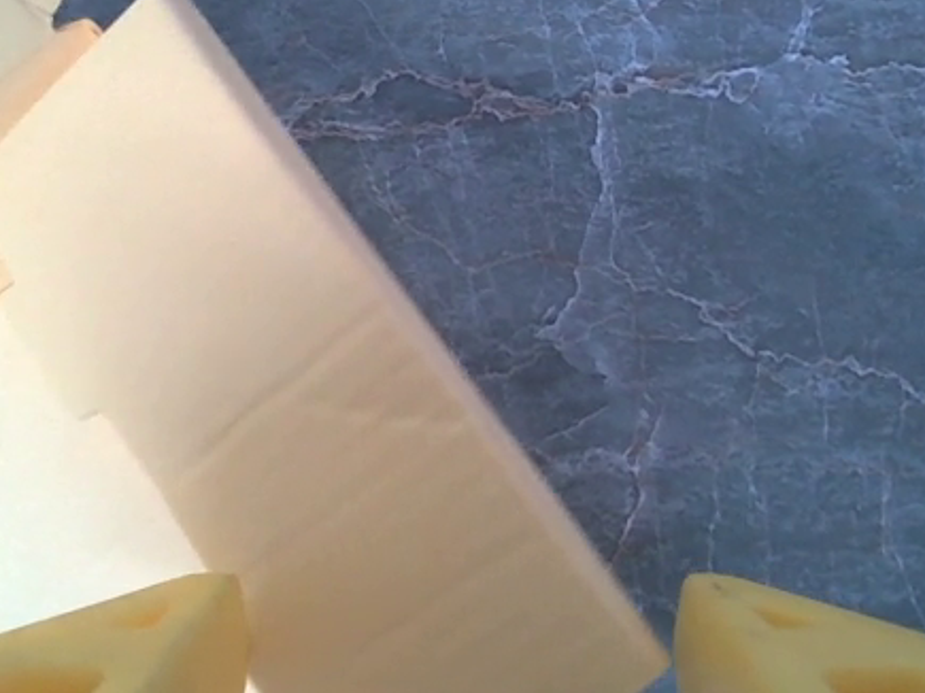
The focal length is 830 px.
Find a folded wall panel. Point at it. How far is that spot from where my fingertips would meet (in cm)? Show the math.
Where the fingertips would meet: at (462, 611), depth ≈ 9.3 cm
Folded wall panel: at (303, 434), depth ≈ 9.1 cm
Ahead = object depth − fingertip depth = 9.1 − 9.3 = -0.2 cm
Right of the fingertips ≈ -1.7 cm
Down from the fingertips ≈ -2.0 cm
Distance = √(ahead² + right² + down²) = √((-0.2)² + (-1.7)² + (-2.0)²) = 2.6 cm
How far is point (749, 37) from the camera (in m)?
0.14
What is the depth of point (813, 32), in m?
0.14
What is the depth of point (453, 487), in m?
0.09
